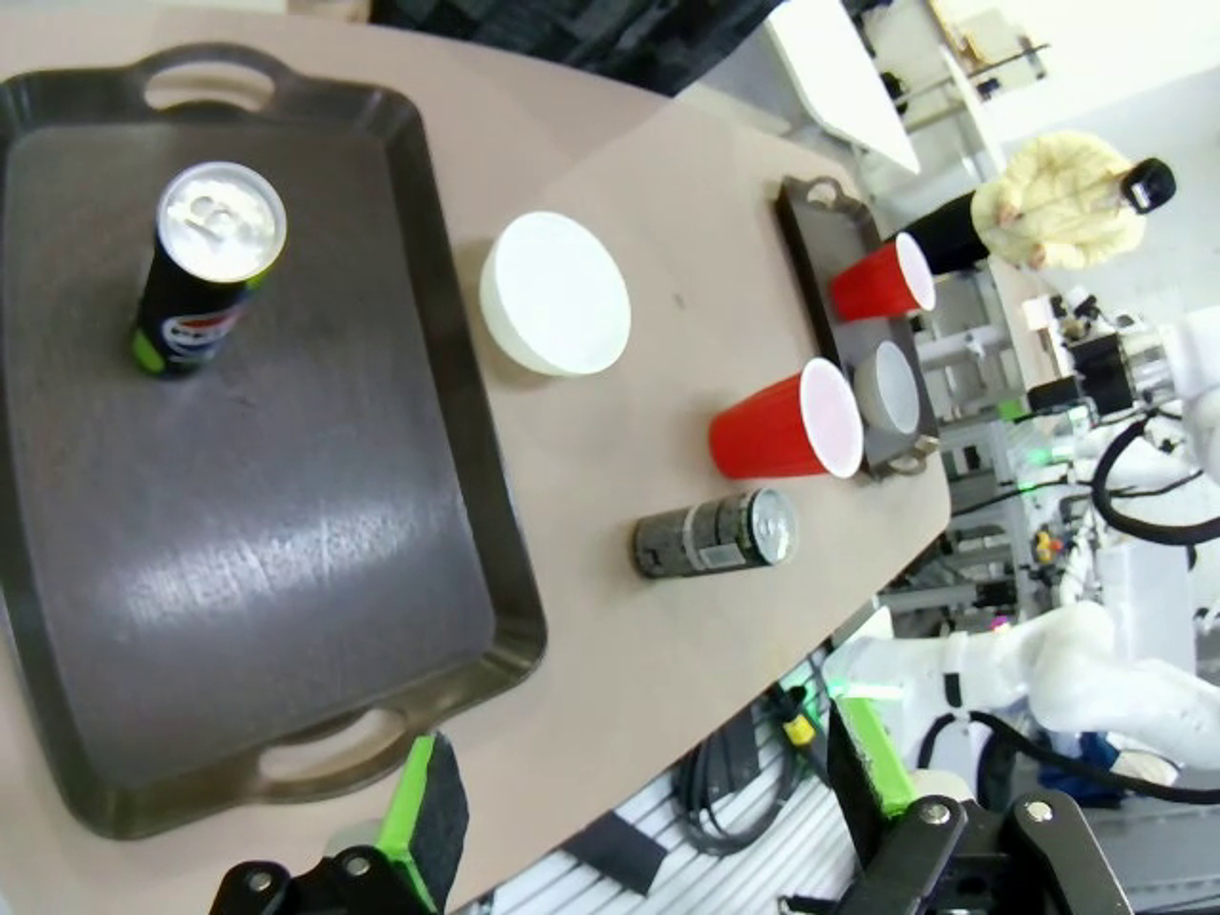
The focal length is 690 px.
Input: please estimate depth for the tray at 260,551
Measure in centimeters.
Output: 31.6 centimeters
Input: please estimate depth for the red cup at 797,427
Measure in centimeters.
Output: 51.9 centimeters
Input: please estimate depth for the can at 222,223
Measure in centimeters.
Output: 21.7 centimeters
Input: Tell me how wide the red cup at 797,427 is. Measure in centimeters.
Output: 7.8 centimeters
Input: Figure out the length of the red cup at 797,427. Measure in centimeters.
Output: 12.7 centimeters
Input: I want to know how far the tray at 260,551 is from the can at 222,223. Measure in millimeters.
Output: 168 millimeters
